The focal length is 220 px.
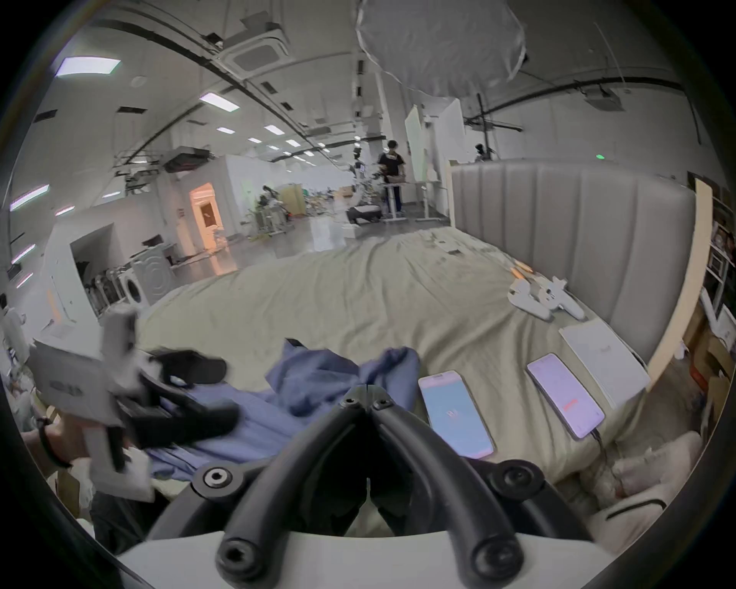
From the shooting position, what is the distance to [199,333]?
55.4 cm

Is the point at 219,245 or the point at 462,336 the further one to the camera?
the point at 219,245

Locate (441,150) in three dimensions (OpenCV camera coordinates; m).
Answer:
(1.165, -2.303, 2.853)

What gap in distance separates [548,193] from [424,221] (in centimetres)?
345.4

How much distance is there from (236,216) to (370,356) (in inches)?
288.63

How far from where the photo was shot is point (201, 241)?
5.797 meters

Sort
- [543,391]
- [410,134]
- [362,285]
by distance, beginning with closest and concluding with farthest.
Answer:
1. [543,391]
2. [362,285]
3. [410,134]

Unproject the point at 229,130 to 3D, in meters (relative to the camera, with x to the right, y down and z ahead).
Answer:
(-4.654, -5.513, 4.932)

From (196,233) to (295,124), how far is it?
196.54 inches

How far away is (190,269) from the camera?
14.074 feet

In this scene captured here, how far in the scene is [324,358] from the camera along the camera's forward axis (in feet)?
1.128

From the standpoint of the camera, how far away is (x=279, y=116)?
4.959m

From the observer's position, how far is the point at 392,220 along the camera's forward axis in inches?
153.86

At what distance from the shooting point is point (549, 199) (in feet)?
1.381

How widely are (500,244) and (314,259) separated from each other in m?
0.812

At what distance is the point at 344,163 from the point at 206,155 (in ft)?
15.470

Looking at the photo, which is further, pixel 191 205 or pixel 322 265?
pixel 191 205

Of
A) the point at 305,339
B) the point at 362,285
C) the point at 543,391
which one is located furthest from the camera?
the point at 362,285

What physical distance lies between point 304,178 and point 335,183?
1.032 m

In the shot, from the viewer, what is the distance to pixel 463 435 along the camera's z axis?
232mm

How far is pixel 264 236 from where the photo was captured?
5276 millimetres

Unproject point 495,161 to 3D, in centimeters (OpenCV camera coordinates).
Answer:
(47.4, -49.9, 62.5)
